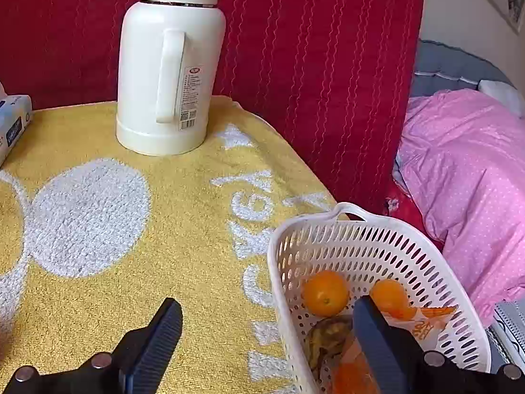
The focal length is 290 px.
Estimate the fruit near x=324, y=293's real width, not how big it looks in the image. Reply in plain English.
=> From the image, the width of the fruit near x=324, y=293 is estimated at 3.5 centimetres.
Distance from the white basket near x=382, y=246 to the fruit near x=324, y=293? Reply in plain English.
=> The fruit near x=324, y=293 and the white basket near x=382, y=246 sit about 8.0 centimetres from each other.
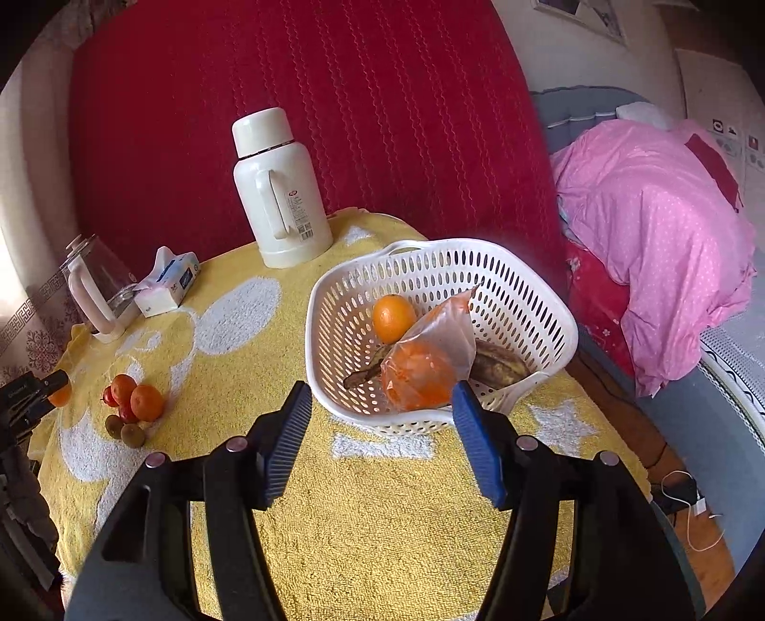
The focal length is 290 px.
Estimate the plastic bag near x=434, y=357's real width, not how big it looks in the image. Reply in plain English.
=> From the image, the width of the plastic bag near x=434, y=357 is estimated at 4.4 centimetres.
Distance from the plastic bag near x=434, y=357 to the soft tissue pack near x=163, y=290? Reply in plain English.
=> The soft tissue pack near x=163, y=290 and the plastic bag near x=434, y=357 sit about 45.3 centimetres from each other.
